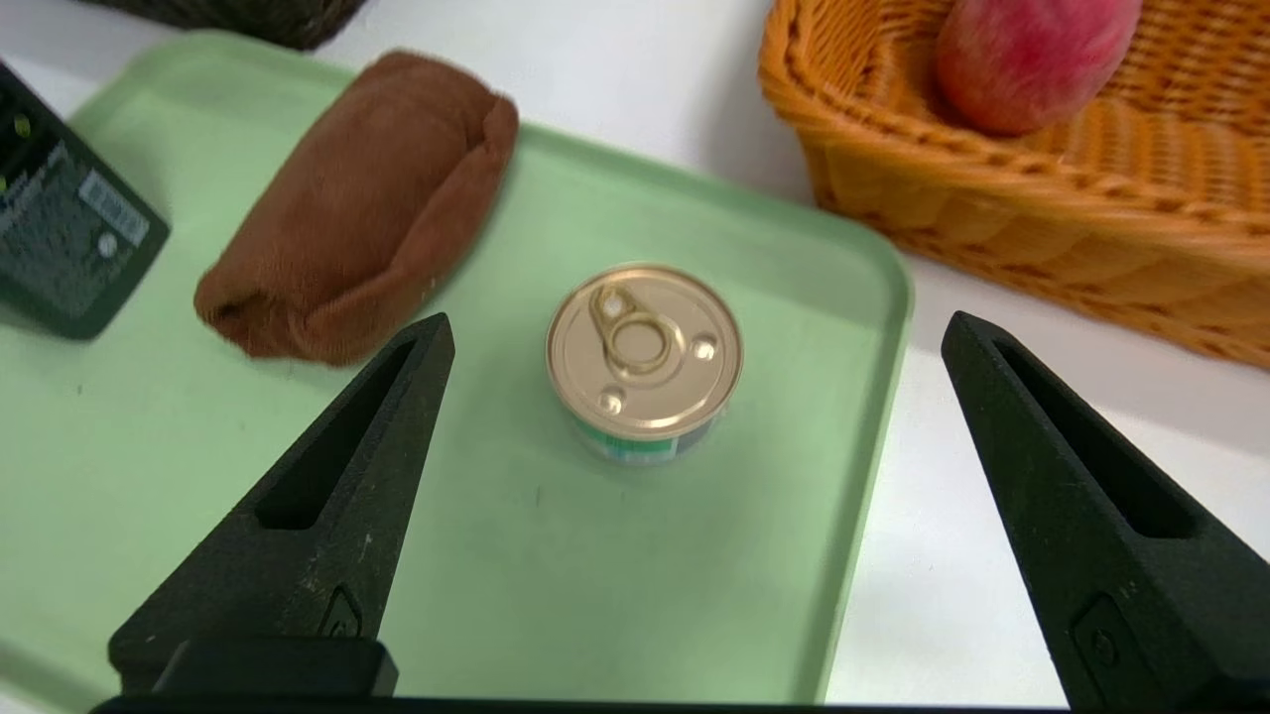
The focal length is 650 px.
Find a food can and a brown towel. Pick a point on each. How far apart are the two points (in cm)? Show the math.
Food can: at (641, 335), depth ≈ 22.1 cm
Brown towel: at (359, 229), depth ≈ 21.2 cm
Gap across the image ≈ 9.9 cm
Depth gap = 22.1 − 21.2 = 0.9 cm
Total distance = √(gap across the image² + depth gap²) = √(9.9² + 0.9²) = 9.9 cm
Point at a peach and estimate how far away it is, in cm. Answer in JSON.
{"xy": [1029, 53], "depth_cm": 25.1}
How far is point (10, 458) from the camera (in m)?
0.233
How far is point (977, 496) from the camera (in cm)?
23.6
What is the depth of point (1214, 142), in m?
0.301
